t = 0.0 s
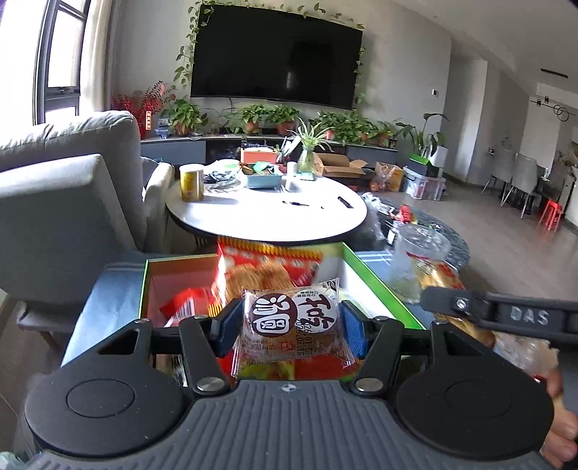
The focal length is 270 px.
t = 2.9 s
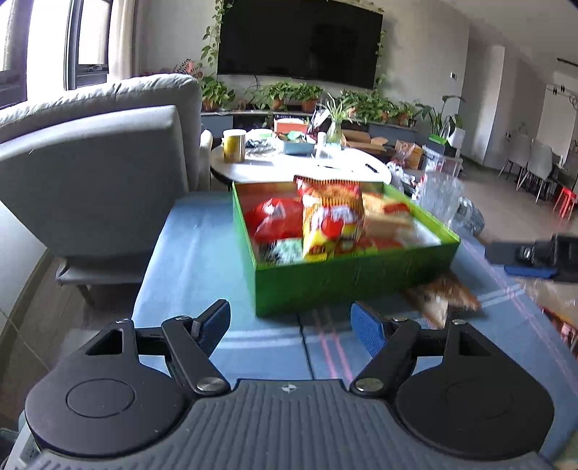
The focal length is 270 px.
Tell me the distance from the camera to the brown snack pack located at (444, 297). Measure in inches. 11.2 inches.
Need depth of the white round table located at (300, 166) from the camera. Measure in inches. 38.1 inches.
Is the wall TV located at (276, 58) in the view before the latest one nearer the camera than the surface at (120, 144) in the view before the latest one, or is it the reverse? The surface at (120, 144) in the view before the latest one.
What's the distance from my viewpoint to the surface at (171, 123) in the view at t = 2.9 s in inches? 16.4 inches.
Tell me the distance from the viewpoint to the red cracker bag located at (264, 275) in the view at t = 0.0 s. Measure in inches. 8.6 inches.
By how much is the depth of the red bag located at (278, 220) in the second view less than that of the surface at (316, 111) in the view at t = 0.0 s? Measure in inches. 80.9 inches.
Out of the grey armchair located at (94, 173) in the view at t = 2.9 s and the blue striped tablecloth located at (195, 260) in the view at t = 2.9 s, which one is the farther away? The grey armchair.
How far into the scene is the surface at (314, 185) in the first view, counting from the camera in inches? 44.4 inches.
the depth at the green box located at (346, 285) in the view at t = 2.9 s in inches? 11.0 inches.
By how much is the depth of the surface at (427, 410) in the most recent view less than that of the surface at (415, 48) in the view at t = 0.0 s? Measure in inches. 87.4 inches.
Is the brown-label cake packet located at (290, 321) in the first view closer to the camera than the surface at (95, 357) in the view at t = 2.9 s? Nope.
